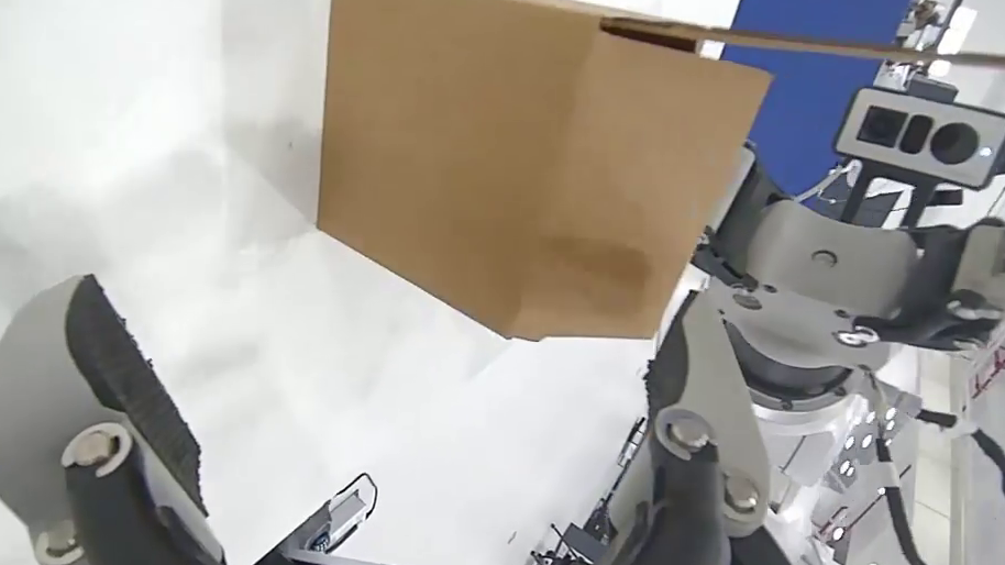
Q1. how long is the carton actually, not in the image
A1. It's 11.0 cm long.

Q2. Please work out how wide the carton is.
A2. That'd be about 7.6 cm.

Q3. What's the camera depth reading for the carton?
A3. It's about 12.6 cm away.

